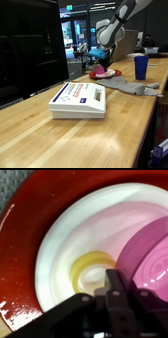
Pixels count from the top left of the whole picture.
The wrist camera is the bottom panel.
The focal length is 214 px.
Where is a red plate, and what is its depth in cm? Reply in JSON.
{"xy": [18, 242], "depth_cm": 16.9}
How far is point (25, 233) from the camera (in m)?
0.167
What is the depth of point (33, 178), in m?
0.142
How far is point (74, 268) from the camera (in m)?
0.194
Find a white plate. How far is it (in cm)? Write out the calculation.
Position in the image: (141, 191)
Opposite edges: (35, 288), (157, 187)
Size in pixels = √((157 - 35)² + (288 - 187)²) = 158 px
True size ≈ 13.1 cm
Distance from the camera = focal length × true size / size in pixels = 214 × 13.1 / 158 = 17.7 cm
